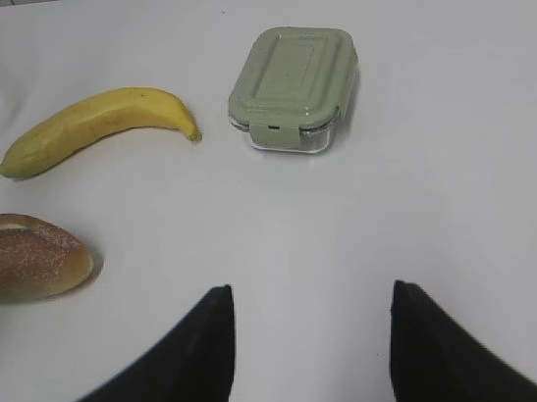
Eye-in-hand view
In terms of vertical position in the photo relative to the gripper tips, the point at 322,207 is further up.
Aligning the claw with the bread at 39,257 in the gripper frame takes 200 millimetres left and 105 millimetres down.
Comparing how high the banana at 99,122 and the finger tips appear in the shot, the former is higher.
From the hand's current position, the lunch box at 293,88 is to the left.
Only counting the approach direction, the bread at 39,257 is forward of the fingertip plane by 226 millimetres.
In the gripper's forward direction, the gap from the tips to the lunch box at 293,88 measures 348 millimetres.
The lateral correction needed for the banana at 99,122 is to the left.
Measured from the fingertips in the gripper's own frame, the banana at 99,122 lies 206 millimetres left, 41 millimetres down and 389 millimetres forward.
